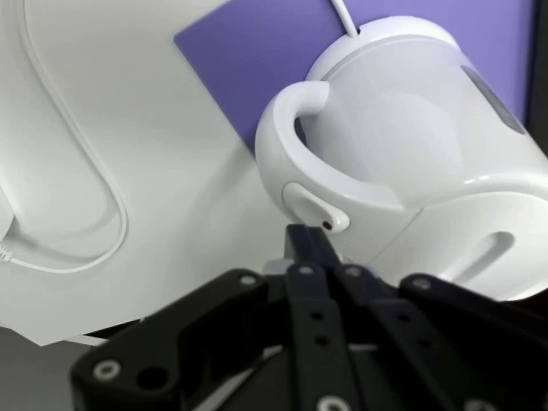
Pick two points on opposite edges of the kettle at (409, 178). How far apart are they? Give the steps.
Physical size ≈ 21.1 cm
Edges: (315, 61), (507, 300)
Size in pixels = √((507 - 315)² + (300 - 61)²) = 307 px
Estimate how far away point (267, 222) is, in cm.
47.2
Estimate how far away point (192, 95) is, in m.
0.356
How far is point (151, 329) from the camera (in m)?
0.098
